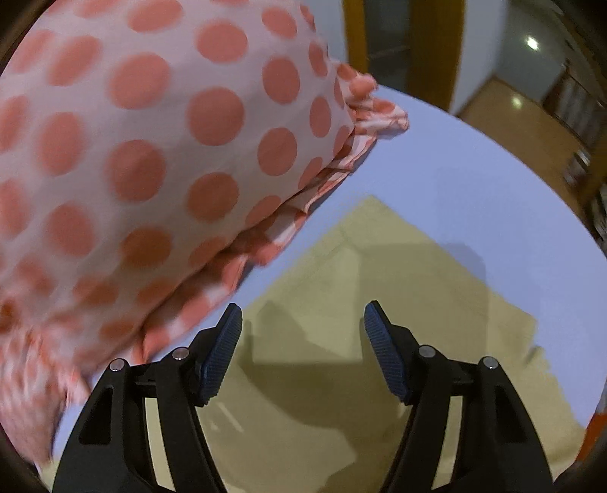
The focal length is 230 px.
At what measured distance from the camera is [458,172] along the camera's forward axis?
18.4cm

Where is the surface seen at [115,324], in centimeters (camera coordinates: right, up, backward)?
(-11.5, -4.8, -10.4)

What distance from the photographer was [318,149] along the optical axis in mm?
147

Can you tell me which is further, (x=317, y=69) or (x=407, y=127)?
(x=407, y=127)

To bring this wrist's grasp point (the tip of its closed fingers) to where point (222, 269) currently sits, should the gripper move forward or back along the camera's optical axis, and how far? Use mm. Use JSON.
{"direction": "forward", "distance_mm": 27}

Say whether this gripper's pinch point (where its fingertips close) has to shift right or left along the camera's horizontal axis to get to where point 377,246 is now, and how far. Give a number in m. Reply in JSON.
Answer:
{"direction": "right", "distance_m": 0.049}

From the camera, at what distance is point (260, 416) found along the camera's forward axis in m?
0.111

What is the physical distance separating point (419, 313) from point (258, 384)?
0.107 metres

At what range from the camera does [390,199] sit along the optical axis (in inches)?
7.02

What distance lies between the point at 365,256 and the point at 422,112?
235 millimetres

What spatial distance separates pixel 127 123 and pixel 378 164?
19.6 cm

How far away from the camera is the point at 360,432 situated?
0.328 feet

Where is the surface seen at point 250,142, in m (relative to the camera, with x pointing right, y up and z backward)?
(-0.026, 0.052, -0.107)

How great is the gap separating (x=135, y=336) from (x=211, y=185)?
12.5 cm

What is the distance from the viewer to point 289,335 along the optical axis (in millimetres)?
134

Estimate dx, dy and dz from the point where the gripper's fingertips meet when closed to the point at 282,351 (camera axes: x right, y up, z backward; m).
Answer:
(-0.013, -0.026, -0.001)

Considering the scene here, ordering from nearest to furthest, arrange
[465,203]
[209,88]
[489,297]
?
[209,88], [489,297], [465,203]

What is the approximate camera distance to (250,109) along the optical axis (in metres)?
0.098

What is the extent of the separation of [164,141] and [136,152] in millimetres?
13

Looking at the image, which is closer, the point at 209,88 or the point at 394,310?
the point at 209,88

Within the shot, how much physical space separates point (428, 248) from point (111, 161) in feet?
0.619

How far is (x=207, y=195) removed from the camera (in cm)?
10.6

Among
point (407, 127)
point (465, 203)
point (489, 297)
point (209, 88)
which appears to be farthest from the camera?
point (407, 127)

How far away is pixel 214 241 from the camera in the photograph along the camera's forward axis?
0.126 m

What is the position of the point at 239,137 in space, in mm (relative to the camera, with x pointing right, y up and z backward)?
(-31, 53, -101)

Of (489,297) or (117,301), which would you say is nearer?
(117,301)

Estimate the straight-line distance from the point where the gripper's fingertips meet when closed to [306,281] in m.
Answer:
0.025
